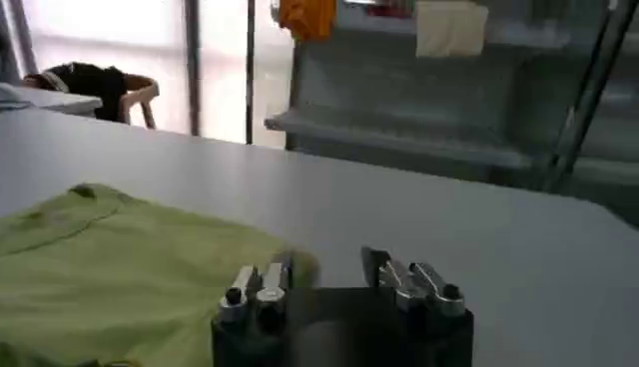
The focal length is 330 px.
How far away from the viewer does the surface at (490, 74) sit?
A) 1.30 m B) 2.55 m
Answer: A)
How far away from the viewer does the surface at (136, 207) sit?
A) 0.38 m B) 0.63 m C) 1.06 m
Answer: A)
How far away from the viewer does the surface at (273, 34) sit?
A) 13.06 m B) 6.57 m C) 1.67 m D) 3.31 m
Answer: C)
